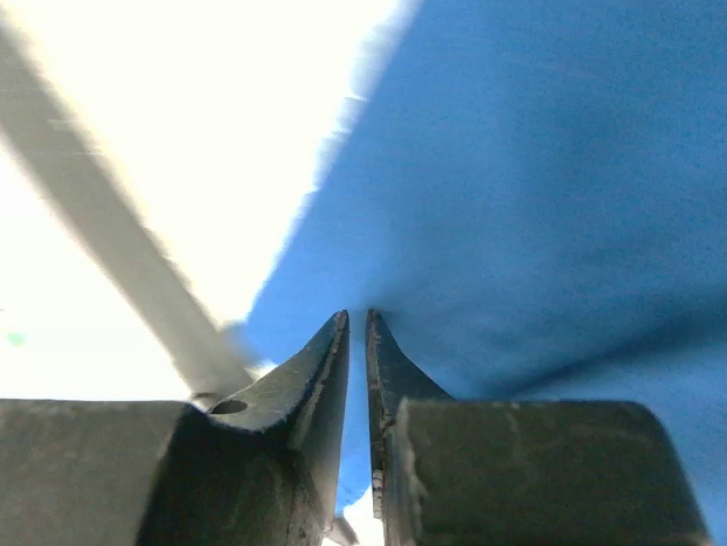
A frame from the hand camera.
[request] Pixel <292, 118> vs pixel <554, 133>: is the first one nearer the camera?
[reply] no
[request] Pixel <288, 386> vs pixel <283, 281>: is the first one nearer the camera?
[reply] yes
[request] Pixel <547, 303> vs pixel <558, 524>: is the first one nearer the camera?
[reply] no
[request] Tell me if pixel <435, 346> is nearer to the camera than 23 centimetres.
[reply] yes
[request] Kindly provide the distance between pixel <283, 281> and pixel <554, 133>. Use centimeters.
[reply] approximately 13.6 centimetres
